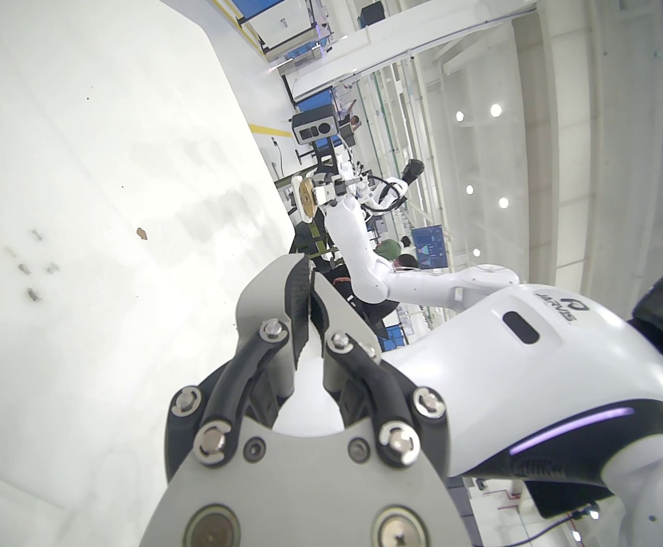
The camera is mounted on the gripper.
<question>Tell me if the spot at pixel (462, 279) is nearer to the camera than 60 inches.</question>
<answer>Yep</answer>
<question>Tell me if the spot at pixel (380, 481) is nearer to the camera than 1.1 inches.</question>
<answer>Nope</answer>
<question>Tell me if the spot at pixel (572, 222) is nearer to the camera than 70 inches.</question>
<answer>Nope</answer>
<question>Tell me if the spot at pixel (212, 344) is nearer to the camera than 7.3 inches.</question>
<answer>Nope</answer>
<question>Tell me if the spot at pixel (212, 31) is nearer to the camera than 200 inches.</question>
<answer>Yep</answer>
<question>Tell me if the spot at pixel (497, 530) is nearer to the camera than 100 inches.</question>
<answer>Nope</answer>
